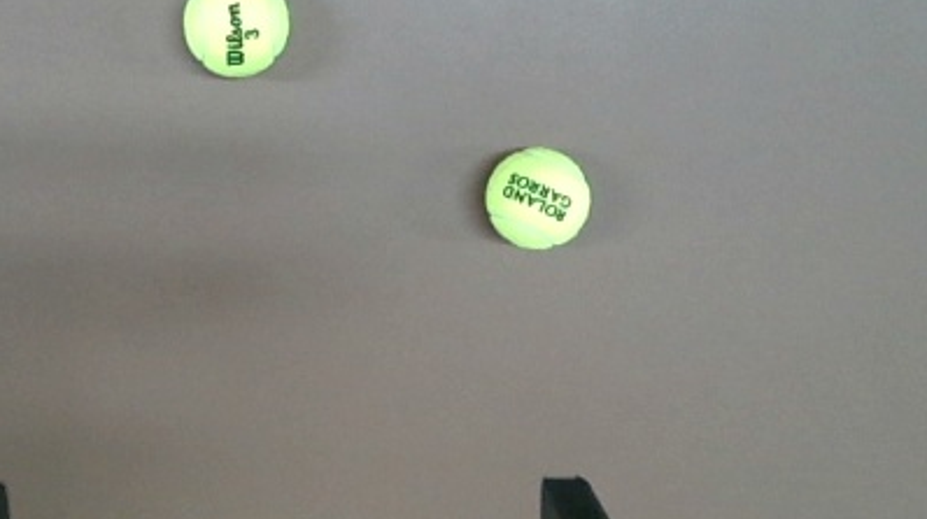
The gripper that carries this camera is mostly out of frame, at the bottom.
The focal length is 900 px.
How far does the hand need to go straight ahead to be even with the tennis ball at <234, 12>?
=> Close to 0.416 meters.
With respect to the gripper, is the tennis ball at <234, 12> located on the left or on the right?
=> The answer is left.
